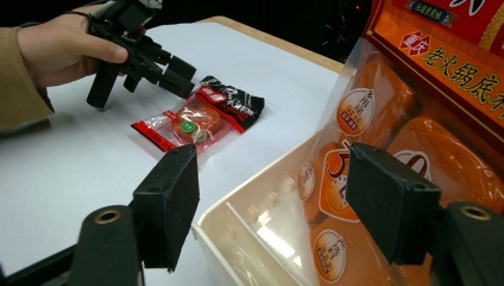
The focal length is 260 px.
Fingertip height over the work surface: 5.7 inches.
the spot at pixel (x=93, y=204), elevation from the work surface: 0.0 inches.
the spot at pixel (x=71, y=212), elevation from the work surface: 0.0 inches.
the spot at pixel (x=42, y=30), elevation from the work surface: 4.6 inches.
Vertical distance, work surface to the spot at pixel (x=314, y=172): 2.2 inches.
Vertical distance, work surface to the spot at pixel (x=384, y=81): 5.6 inches.
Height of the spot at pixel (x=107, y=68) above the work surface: 2.5 inches.
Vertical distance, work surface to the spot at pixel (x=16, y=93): 2.5 inches.
